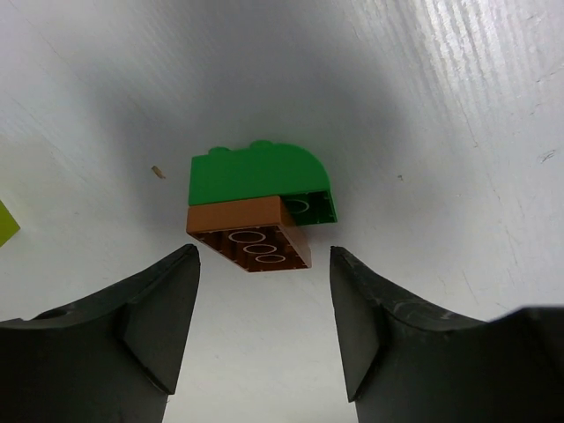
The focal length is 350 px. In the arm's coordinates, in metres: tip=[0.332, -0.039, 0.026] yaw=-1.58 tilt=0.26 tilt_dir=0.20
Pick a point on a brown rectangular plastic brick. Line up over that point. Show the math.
Brown rectangular plastic brick: pixel (256, 233)
Spot straight below the gripper: (263, 253)
Offset right in the picture: about 0.001 m
Offset up in the picture: about 0.028 m
Picture right, in the arm's axes = (cos(yaw), sin(yaw)) = (cos(-1.58), sin(-1.58)) = (-0.009, -1.000)
Picture up, in the arm's axes = (-sin(yaw), cos(yaw)) = (1.000, -0.009)
Move = offset right * picture right + offset up * picture up = 0.001 * (-0.009, -1.000) + 0.028 * (1.000, -0.009) = (0.028, -0.001) m
Target = tip + move = (0.332, -0.039) + (0.028, -0.001) = (0.360, -0.040) m
Length of the move = sqrt(0.028^2 + (-0.001)^2) = 0.028 m
Lined up before the move (within 0.02 m)? 0.028 >= 0.02, so no
